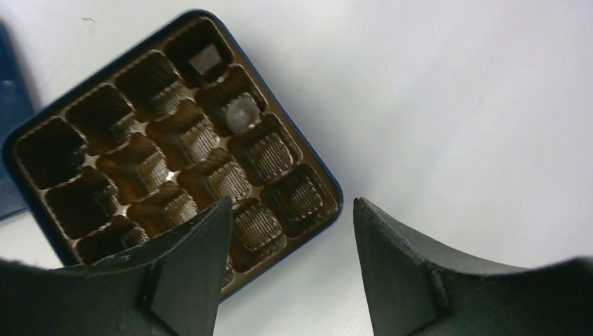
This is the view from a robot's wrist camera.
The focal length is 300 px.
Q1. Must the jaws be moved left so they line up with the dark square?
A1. Yes

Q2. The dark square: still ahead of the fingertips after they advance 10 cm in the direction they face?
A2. Yes

